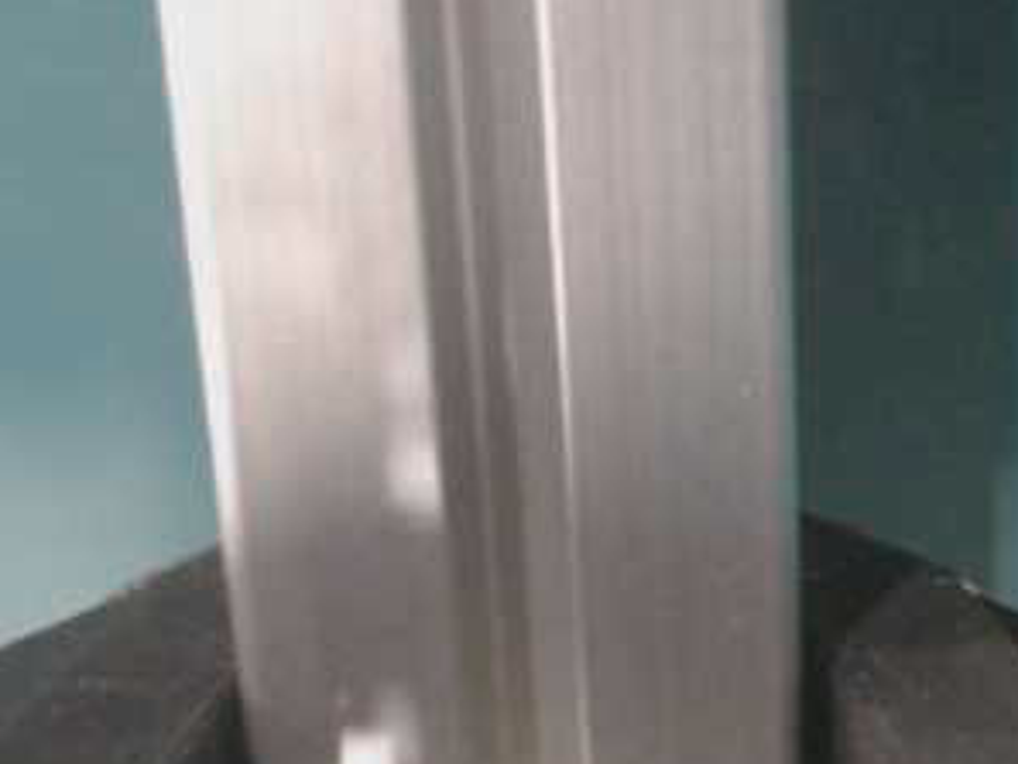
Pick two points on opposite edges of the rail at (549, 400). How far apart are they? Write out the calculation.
Physical size ≈ 2.9 cm
Edges: (207, 411), (790, 393)
Size in the image = √((790 − 207)² + (411 − 393)²) = 583 px
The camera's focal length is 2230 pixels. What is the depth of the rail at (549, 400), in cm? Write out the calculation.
Distance = focal length × physical size / size in the image = 2230 × 2.9 / 583 = 11.1 cm
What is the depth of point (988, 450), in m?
0.173
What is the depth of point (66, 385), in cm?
17.2
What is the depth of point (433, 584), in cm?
11.3
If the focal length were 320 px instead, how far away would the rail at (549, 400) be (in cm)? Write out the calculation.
Distance = focal length × physical size / size in the image = 320 × 2.9 / 583 = 1.6 cm
